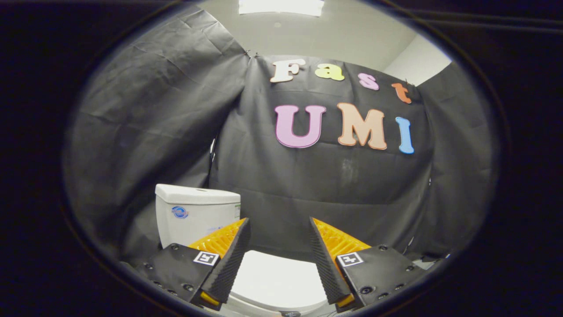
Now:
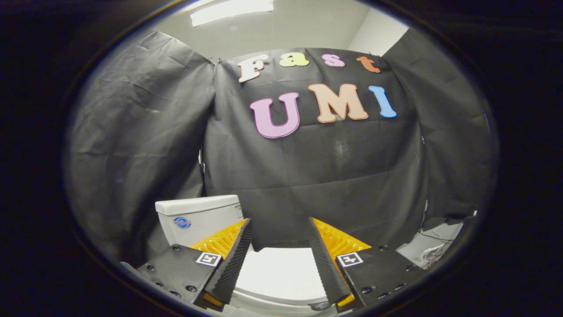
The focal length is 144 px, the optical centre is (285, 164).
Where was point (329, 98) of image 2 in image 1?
[355, 121]
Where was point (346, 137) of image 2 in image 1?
[360, 163]
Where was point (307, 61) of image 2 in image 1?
[342, 77]
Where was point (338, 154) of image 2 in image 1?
[346, 178]
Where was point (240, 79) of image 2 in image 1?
[272, 79]
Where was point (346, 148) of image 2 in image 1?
[356, 174]
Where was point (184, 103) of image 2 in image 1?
[212, 91]
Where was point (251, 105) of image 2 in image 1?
[276, 109]
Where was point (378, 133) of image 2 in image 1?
[390, 166]
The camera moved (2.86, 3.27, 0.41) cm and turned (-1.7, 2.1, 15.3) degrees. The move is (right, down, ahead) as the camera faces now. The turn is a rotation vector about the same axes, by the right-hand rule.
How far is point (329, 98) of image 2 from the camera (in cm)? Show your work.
Match in image 1: (355, 121)
Lens distortion: too large to triangulate
Estimated depth ≈ 75.1 cm
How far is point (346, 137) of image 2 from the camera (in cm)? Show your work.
Match in image 1: (360, 163)
Lens distortion: too large to triangulate
Estimated depth ≈ 73.1 cm
